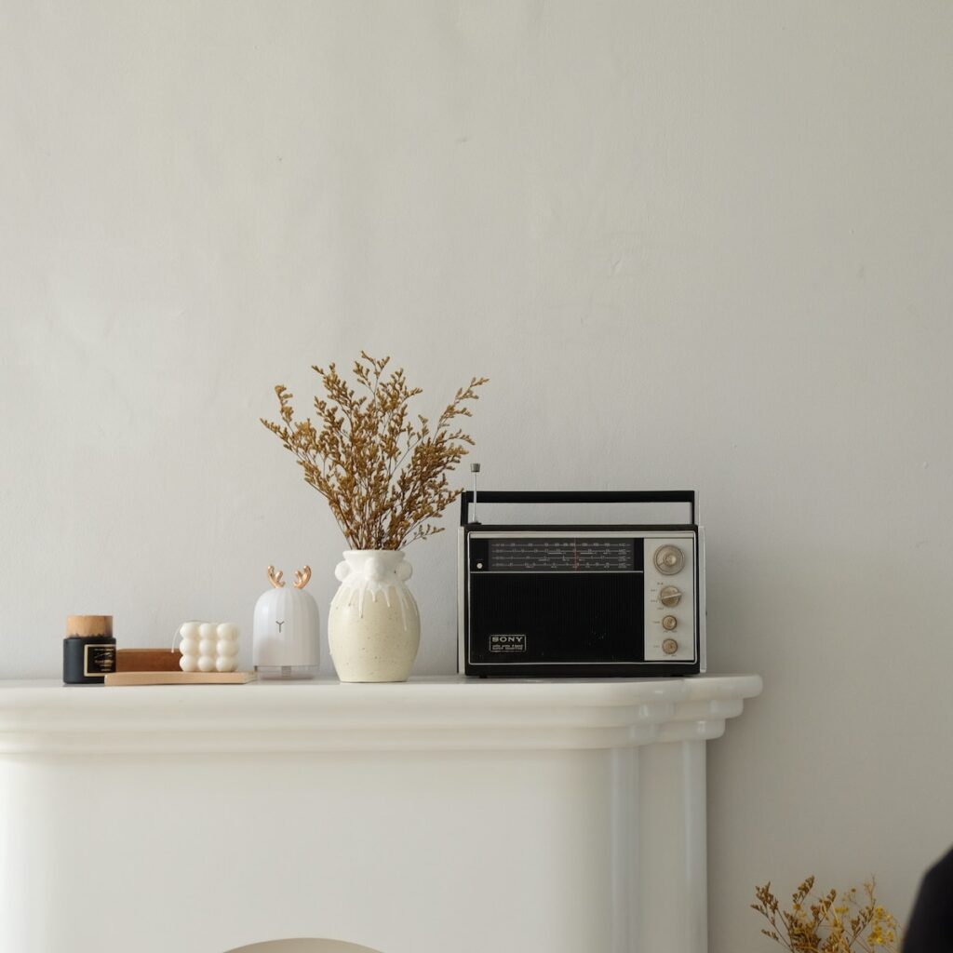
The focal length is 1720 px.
(1) Would a 0.09 m slot accommodate the black candle jar widthwise?
Solution: Yes
(2) How far is the dried flower arrangement at column 378, row 453 from the black candle jar at column 88, row 650? Reply in plain English.
Solution: Approximately 0.36 m.
(3) What's the cream ceramic vase's width? Reply in plain English.
Solution: About 0.09 m across.
(4) From end to end, how long is the cream ceramic vase? Reply in plain English.
Solution: About 0.13 m, I think.
(5) For a 0.13 m opening, is the dried flower arrangement at column 378, row 453 narrow enough?
Solution: No
(6) How broad is the vintage sony radio? Reply in plain English.
Solution: I'd put it at 0.25 m.
